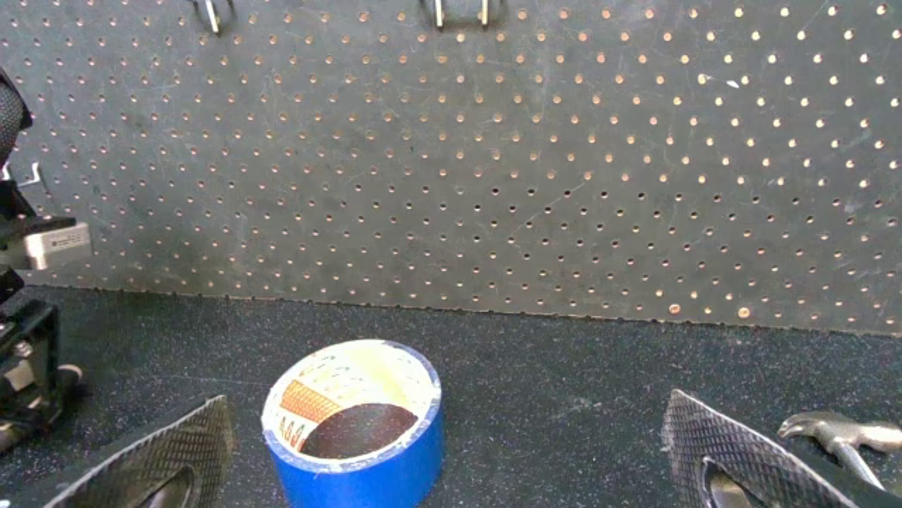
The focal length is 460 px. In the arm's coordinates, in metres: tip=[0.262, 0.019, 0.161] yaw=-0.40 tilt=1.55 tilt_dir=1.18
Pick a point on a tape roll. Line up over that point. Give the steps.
Tape roll: at (354, 425)
Where the gripper would land: below the image
Gap right in the image ≈ -0.063 m
Gap up in the image ≈ 0.121 m
Image right, in the arm's axes = (cos(yaw), sin(yaw)) = (cos(-0.40), sin(-0.40)) = (0.921, -0.389)
Image up, in the arm's axes = (-sin(yaw), cos(yaw)) = (0.389, 0.921)
Move = gap right · image right + gap up · image up = -0.063 · (0.921, -0.389) + 0.121 · (0.389, 0.921) = (-0.011, 0.136) m
New position = tip + move = (0.262, 0.019) + (-0.011, 0.136) = (0.251, 0.155) m
Length of the move = √((-0.011)² + 0.136²) = 0.136 m
Lined up before the move (within 0.02 m)? 0.136 ≥ 0.02, so no
